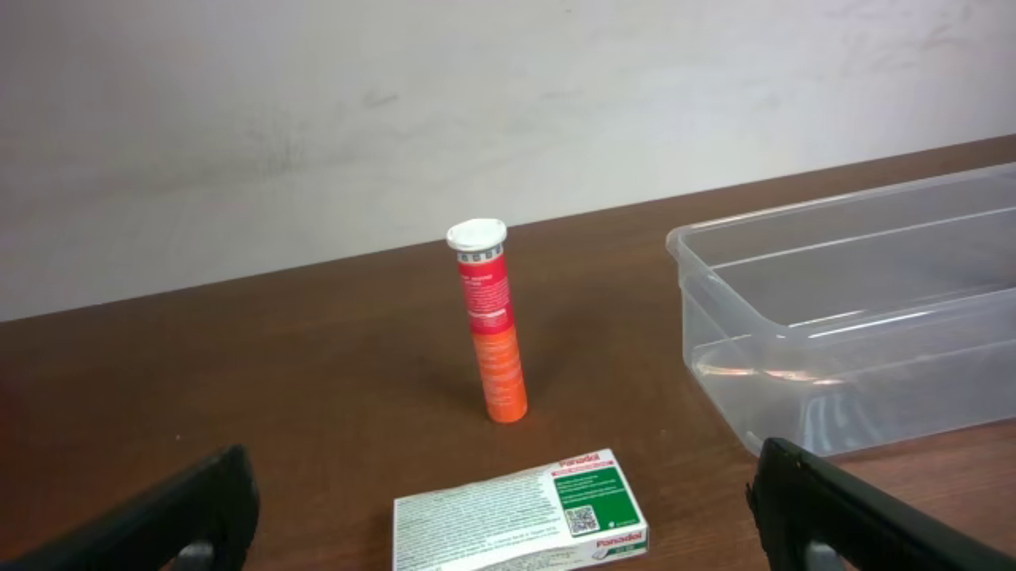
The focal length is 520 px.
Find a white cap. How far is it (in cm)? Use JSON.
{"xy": [478, 235], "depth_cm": 28.5}
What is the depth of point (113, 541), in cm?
6.2
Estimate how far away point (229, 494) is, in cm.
8.7
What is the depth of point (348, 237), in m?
0.62
